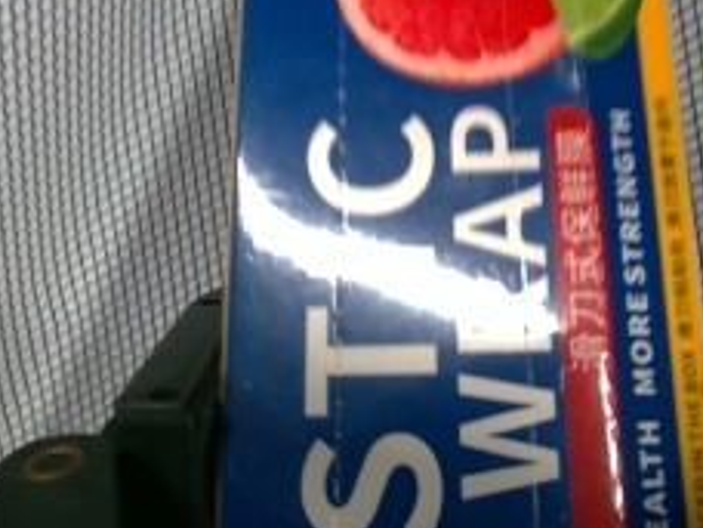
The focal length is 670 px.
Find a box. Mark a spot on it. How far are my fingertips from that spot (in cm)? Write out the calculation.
Where the fingertips would meet: at (440, 319), depth: about 11.2 cm
Box: at (473, 492), depth: about 7.1 cm
Ahead = object depth - fingertip depth = 7.1 - 11.2 = -4.1 cm
Right of the fingertips: about 0.0 cm
Down from the fingertips: about 1.6 cm
Distance = sqrt(ahead^2 + right^2 + down^2) = sqrt((-4.1)^2 + 0.0^2 + 1.6^2) = 4.4 cm
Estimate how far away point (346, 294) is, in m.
0.073
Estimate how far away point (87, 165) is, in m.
0.193
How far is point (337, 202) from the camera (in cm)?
7.4
